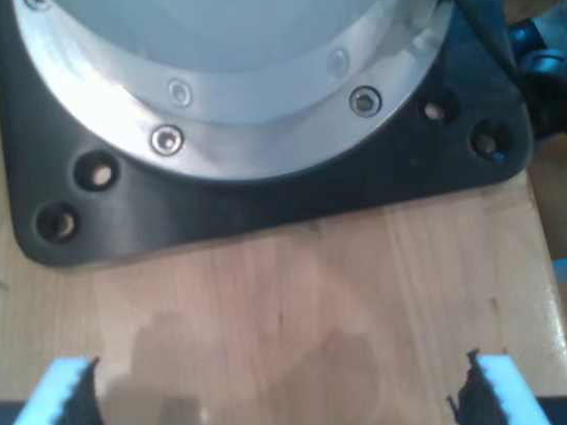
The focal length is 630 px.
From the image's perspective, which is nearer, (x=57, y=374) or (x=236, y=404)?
(x=57, y=374)

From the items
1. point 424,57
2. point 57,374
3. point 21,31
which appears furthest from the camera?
point 21,31

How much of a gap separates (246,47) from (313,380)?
0.354ft

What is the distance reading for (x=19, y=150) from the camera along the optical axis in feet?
0.589

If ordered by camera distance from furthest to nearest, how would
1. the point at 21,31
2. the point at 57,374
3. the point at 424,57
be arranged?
the point at 21,31 → the point at 424,57 → the point at 57,374

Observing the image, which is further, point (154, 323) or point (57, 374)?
point (154, 323)

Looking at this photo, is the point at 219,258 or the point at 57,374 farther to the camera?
the point at 219,258

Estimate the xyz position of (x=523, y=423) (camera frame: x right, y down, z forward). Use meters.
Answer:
(0.039, 0.034, 0.103)

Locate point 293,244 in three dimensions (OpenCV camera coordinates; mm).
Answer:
(3, 9, 180)

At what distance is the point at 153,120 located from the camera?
0.499ft

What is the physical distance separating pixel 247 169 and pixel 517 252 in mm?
80

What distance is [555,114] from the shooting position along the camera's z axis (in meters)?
0.177

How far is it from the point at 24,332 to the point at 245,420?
0.066 m

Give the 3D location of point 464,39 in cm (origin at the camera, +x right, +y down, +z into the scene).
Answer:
(4.8, -4.5, 16.5)

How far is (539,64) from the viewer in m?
0.177

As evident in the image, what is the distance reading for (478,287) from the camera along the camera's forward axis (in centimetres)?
17.7

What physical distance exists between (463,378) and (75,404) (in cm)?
10.6

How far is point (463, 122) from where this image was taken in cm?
17.8

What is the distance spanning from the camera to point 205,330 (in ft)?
0.583

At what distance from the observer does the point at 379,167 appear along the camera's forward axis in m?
0.165

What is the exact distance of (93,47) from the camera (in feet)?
0.378

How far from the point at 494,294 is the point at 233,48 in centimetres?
11.5

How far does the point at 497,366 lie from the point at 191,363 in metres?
0.088
